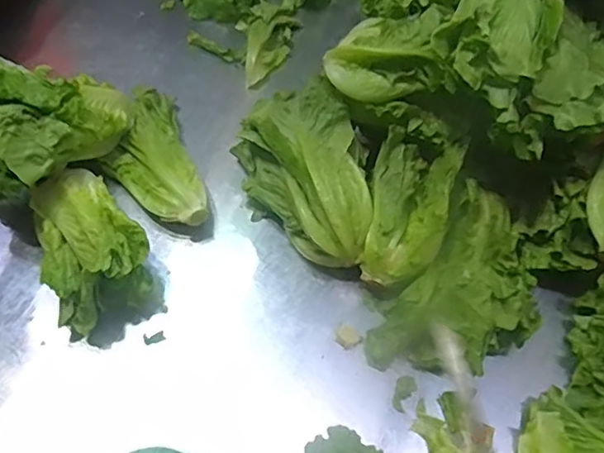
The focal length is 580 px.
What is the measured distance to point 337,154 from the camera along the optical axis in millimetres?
573

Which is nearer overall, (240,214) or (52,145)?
(52,145)

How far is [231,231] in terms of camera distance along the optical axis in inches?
23.68

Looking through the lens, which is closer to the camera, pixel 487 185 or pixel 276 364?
pixel 276 364

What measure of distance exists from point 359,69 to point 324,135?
0.072 m

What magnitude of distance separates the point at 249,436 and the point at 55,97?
13.97 inches

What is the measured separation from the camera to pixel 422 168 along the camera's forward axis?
593 millimetres

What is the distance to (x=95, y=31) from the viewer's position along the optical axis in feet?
2.527

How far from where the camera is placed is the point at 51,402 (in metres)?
0.498

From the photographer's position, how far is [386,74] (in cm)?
56.6

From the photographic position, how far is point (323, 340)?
1.781 feet

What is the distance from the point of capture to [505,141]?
1.743 feet

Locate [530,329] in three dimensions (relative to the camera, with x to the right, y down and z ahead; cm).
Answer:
(20.5, 9.2, 52.5)

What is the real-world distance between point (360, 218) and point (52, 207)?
286mm

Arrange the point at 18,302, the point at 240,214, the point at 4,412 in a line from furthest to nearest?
the point at 240,214
the point at 18,302
the point at 4,412

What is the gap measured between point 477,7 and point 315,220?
23.9 centimetres

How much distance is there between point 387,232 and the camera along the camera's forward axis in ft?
1.787

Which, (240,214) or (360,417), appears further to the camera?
(240,214)

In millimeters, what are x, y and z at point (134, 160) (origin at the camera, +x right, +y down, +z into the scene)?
(-175, -68, 608)

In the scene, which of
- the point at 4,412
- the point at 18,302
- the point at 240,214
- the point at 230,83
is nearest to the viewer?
the point at 4,412

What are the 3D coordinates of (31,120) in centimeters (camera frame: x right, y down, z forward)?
(-24.2, -9.5, 52.4)

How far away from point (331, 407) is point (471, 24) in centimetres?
35.9

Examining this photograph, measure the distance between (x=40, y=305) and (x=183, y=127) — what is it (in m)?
0.263
